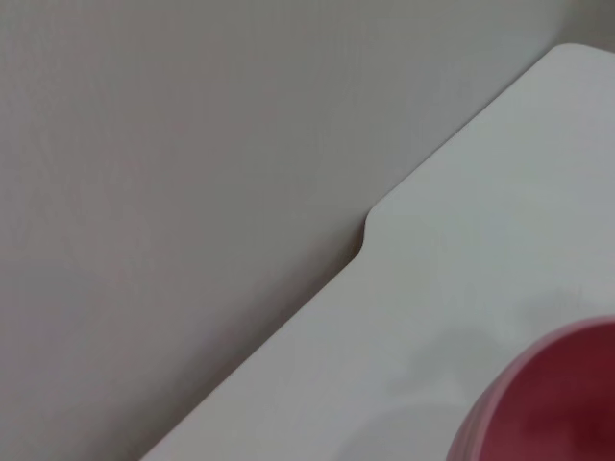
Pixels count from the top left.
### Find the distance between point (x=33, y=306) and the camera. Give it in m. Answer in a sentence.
The camera is separated from point (x=33, y=306) by 0.267 metres.

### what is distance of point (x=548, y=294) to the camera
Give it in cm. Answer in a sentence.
Point (x=548, y=294) lies at roughly 41.3 centimetres from the camera.

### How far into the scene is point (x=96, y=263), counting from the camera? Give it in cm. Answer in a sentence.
The distance between the lens and point (x=96, y=263) is 28.5 centimetres.

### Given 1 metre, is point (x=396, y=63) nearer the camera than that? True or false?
True

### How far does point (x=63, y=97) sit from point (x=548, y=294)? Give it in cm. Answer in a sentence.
Point (x=548, y=294) and point (x=63, y=97) are 33.5 centimetres apart.

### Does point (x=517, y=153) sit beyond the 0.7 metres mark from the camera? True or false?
False

